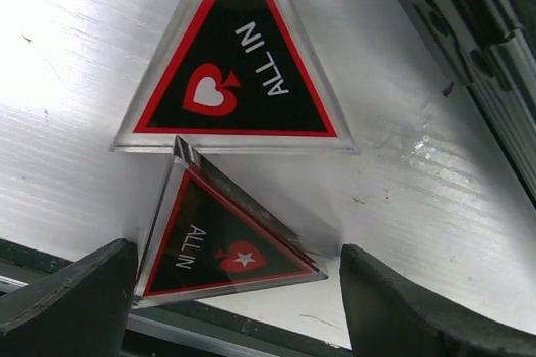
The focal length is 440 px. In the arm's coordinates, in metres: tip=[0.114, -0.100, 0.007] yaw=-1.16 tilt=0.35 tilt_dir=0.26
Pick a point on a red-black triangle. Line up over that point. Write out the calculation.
Red-black triangle: at (233, 90)
Where the gripper would land: (236, 249)
Error right in the picture ≈ 0.000 m
Error up in the picture ≈ 0.056 m
Picture right, in the arm's axes = (cos(yaw), sin(yaw)) = (cos(-1.16), sin(-1.16)) = (0.399, -0.917)
Picture up, in the arm's axes = (-sin(yaw), cos(yaw)) = (0.917, 0.399)
Move = error right × picture right + error up × picture up = 0.000 × (0.399, -0.917) + 0.056 × (0.917, 0.399) = (0.051, 0.022) m
Target = tip + move = (0.114, -0.100) + (0.051, 0.022) = (0.165, -0.078) m
Distance to move = √(0.051² + 0.022²) = 0.056 m
Already lined up (within 0.02 m)? 0.056 ≥ 0.02, so no
